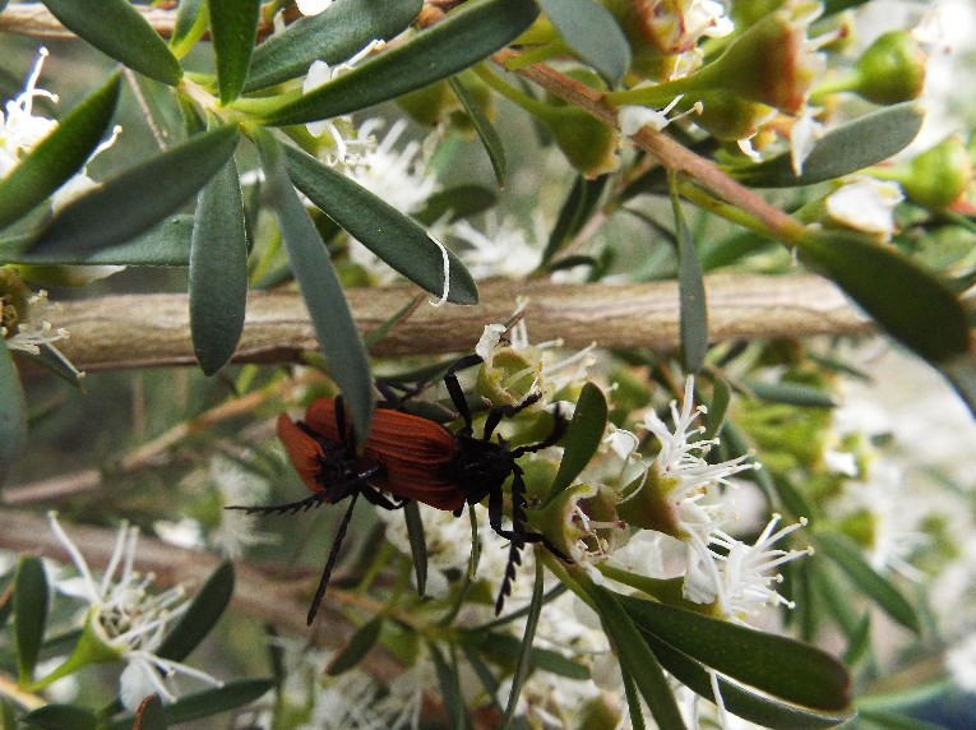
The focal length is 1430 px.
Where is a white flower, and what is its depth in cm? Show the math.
Pixel: (129, 619)
Edges: (52, 512), (170, 701)
Apparent size = sqrt((170 - 52)^2 + (701 - 512)^2) = 223 px
Actual size: about 1.6 cm
Distance = focal length * actual size / apparent size = 1430 * 1.6 / 223 = 10.3 cm
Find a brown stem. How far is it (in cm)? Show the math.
Pixel: (459, 327)
Edges: (64, 327), (849, 308)
Apparent size = sqrt((849 - 64)^2 + (327 - 308)^2) = 785 px
Actual size: about 5.8 cm
Distance = focal length * actual size / apparent size = 1430 * 5.8 / 785 = 10.6 cm
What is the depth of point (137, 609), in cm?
10.5
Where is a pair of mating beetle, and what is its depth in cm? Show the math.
Pixel: (411, 467)
Edges: (227, 508), (523, 475)
Apparent size = sqrt((523 - 227)^2 + (508 - 475)^2) = 298 px
Actual size: about 1.9 cm
Distance = focal length * actual size / apparent size = 1430 * 1.9 / 298 = 9.1 cm
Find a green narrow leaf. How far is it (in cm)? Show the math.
Pixel: (319, 286)
Edges: (260, 130), (368, 432)
Apparent size = sqrt((368 - 260)^2 + (432 - 130)^2) = 321 px
Actual size: about 1.7 cm
Distance = focal length * actual size / apparent size = 1430 * 1.7 / 321 = 7.6 cm
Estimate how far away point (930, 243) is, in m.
0.127
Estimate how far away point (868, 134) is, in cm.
9.2
